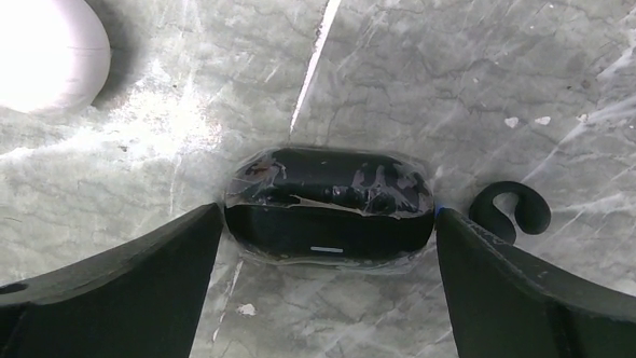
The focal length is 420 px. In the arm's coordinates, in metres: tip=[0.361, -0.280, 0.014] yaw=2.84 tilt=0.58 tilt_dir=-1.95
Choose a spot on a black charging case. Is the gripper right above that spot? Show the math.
Black charging case: pixel (300, 204)
Spot straight below the gripper: (326, 214)
Offset right in the image ≈ -0.008 m
Offset up in the image ≈ 0.012 m
Image right, in the arm's axes = (cos(yaw), sin(yaw)) = (cos(2.84), sin(2.84)) = (-0.955, 0.297)
Image up, in the arm's axes = (-sin(yaw), cos(yaw)) = (-0.297, -0.955)
Move = offset right × image right + offset up × image up = -0.008 × (-0.955, 0.297) + 0.012 × (-0.297, -0.955) = (0.004, -0.014) m
New position = tip + move = (0.361, -0.280) + (0.004, -0.014) = (0.365, -0.294) m
Length of the move = √(0.004² + (-0.014)²) = 0.015 m
Lined up (within 0.02 m)? 0.015 < 0.02, so yes
